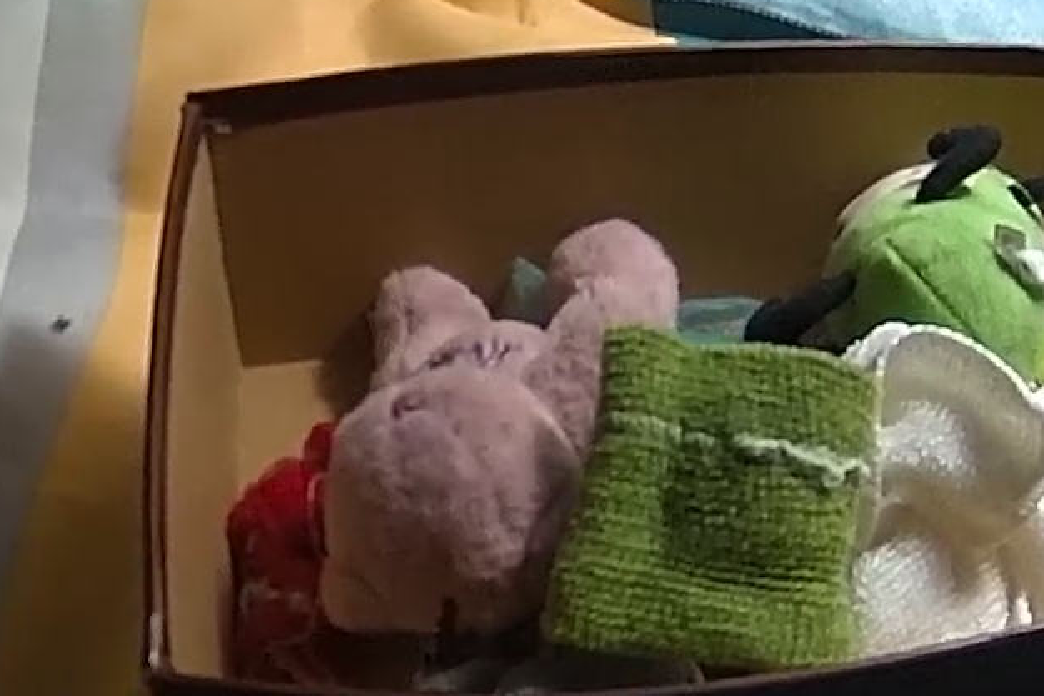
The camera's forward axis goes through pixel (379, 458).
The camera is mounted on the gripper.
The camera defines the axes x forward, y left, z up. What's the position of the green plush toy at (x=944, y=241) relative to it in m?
0.294, -0.137, 0.052
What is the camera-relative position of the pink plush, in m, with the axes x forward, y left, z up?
0.279, -0.010, -0.007
